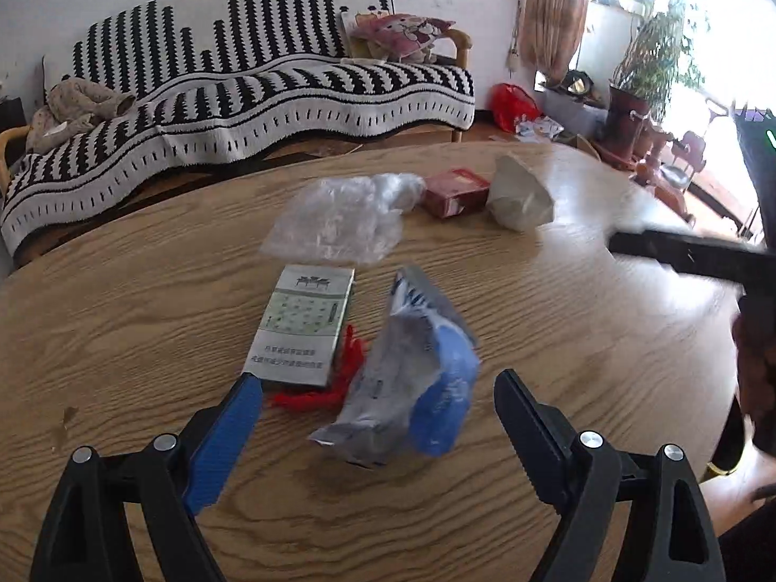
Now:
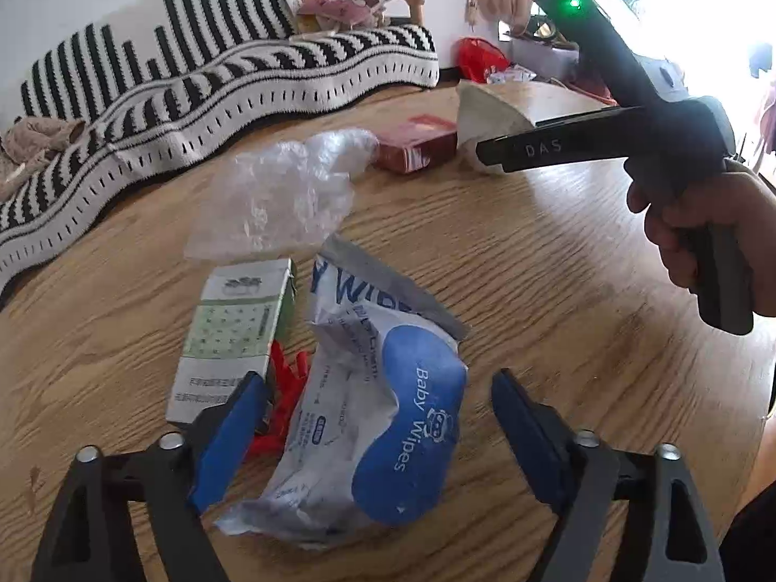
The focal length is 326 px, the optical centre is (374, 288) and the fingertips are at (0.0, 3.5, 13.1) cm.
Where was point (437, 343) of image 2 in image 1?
[463, 343]
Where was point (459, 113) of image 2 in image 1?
[493, 176]
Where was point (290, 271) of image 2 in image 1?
[353, 279]
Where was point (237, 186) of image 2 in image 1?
[318, 205]
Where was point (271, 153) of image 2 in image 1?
[349, 183]
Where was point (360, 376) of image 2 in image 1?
[414, 354]
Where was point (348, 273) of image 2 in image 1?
[413, 286]
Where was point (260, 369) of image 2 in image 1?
[329, 347]
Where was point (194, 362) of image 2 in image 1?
[270, 334]
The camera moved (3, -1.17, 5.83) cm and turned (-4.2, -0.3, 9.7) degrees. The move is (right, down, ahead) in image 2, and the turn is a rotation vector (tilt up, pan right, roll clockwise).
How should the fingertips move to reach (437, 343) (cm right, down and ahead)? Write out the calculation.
Match in image 1: (463, 343)
Lens distortion: small
Corrected for the turn = (463, 343) rotated by (4.2, 0.3, -9.7) degrees = (470, 303)
Parallax in y = 303 − 343 = -40 px
Pixels from centre = 303 − 288 = 15 px
Depth = (focal length × move down − pixels from centre × move ahead) / parallax = (326 × (-1.17) − 15 × 5.83) / (-40) = (-381.42 − 87.45) / (-40) = -468.87 / (-40) = 11.7 cm
Right of the camera = (x − centre x) × depth / focal length = (437 − 374) × 11.7 / 326 = 2.3 cm
Down from the camera = (y − centre y) × depth / focal length = (343 − 288) × 11.7 / 326 = 2.0 cm
Offset = (right, down, depth) − fingertips = (2.3, 2.0, 11.7) − (0.0, 3.5, 13.1) = (2.3, -1.5, -1.4) cm
Would closing now pinch that exact spot? maybe
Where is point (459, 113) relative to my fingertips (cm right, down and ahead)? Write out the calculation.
Match in image 1: (493, 176)
Lens distortion: too large to triangulate
Depth ≈ 22.4 cm
Right of the camera ≈ 6.7 cm
Down from the camera ≈ -13.8 cm
Offset = (right, down, depth) − fingertips = (6.7, -13.8, 22.4) − (0.0, 3.5, 13.1) = (6.7, -17.3, 9.3) cm
Would closing now pinch that exact spot? no
